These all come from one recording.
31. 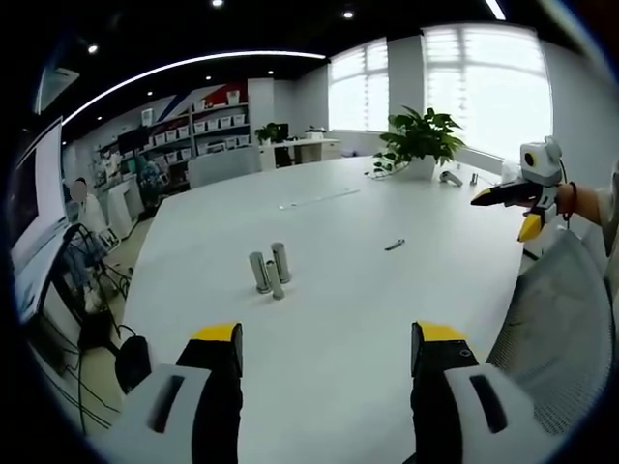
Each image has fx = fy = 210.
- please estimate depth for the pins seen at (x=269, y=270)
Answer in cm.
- Roughly 26.2 centimeters.
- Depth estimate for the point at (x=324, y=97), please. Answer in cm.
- Roughly 375.6 centimeters.
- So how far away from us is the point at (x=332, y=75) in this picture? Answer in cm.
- Roughly 333.1 centimeters.
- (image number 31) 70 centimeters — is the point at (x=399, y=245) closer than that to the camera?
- Yep.
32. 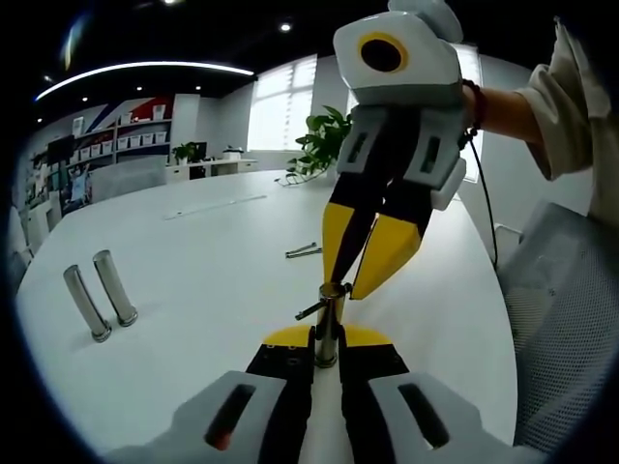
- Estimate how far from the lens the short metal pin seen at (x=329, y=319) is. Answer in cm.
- Roughly 9.5 centimeters.
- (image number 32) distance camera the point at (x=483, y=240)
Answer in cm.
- Roughly 181.1 centimeters.
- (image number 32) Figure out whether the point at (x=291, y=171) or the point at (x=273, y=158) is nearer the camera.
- The point at (x=291, y=171).
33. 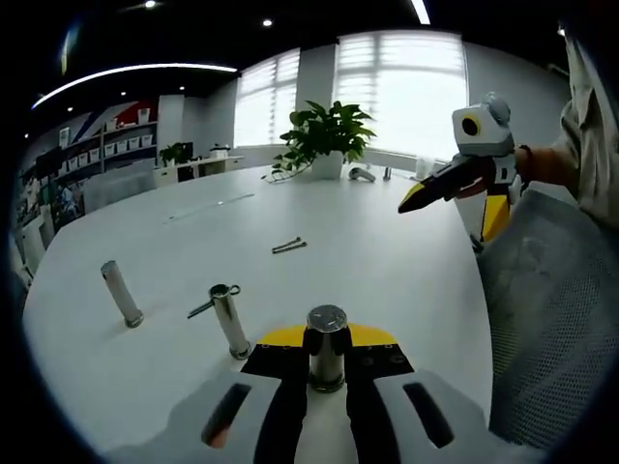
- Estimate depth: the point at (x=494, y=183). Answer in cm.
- Roughly 17.7 centimeters.
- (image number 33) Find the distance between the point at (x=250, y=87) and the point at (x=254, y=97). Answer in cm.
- Roughly 33.0 centimeters.
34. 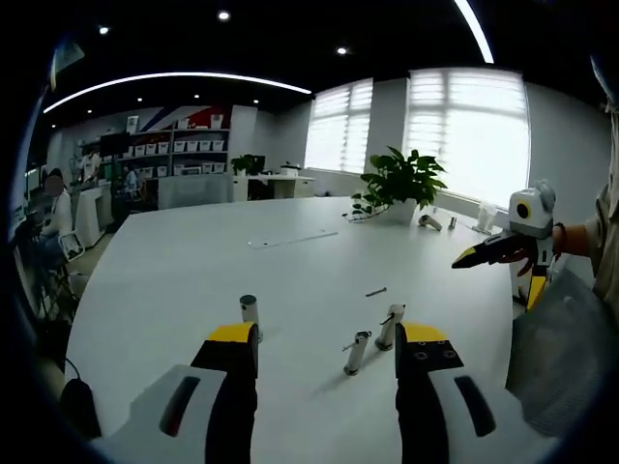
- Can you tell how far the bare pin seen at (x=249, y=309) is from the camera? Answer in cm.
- Roughly 20.6 centimeters.
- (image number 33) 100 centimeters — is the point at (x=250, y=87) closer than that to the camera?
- Nope.
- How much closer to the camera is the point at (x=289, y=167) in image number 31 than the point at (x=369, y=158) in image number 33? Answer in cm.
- 120.5 centimeters.
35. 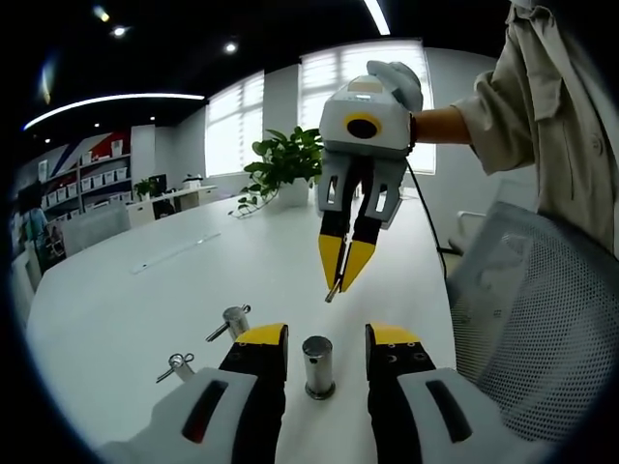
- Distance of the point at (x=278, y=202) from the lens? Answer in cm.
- Roughly 98.4 centimeters.
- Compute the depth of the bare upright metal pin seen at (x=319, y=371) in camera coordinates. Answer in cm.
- Roughly 11.8 centimeters.
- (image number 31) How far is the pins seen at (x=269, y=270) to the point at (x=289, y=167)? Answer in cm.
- Roughly 97.0 centimeters.
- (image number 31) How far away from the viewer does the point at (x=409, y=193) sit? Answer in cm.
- Roughly 69.4 centimeters.
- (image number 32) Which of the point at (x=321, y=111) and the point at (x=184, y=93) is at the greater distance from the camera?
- The point at (x=184, y=93).
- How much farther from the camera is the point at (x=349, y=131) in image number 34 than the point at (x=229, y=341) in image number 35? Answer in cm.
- 305.6 centimeters.
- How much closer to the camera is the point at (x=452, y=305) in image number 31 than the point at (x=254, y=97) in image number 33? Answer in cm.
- 279.1 centimeters.
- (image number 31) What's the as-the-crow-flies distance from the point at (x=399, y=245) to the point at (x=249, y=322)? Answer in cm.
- Roughly 31.4 centimeters.
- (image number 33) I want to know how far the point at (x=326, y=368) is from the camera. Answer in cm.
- Roughly 10.0 centimeters.
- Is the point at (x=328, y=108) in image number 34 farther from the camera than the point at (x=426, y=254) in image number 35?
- Yep.
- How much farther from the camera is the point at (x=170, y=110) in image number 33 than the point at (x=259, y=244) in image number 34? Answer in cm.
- 270.7 centimeters.
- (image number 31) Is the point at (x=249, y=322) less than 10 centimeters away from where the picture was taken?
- Nope.
